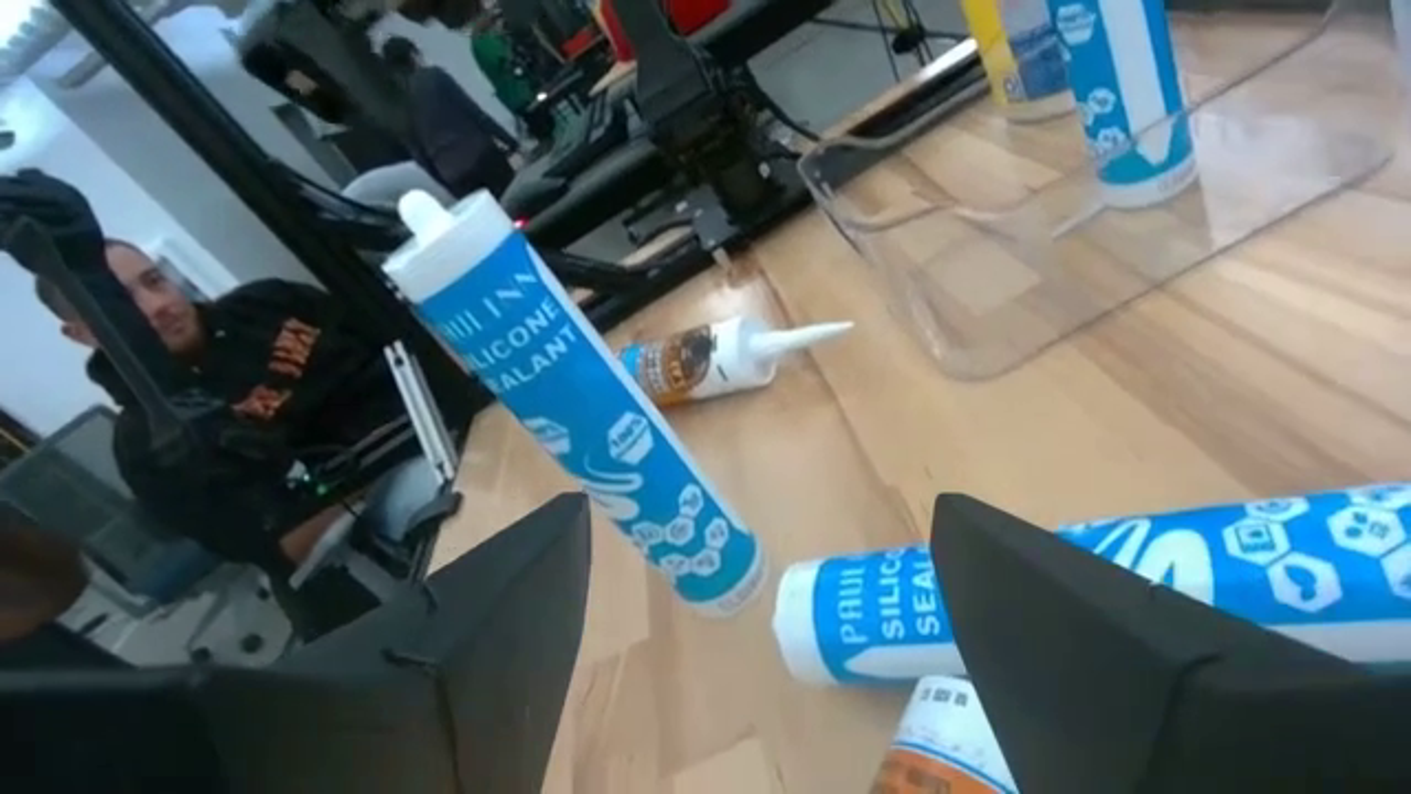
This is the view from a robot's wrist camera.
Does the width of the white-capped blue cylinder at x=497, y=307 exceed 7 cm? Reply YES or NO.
NO

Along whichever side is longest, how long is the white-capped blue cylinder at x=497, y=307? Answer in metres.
About 0.228 m

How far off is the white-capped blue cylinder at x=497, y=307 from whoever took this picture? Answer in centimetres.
About 25.6 cm

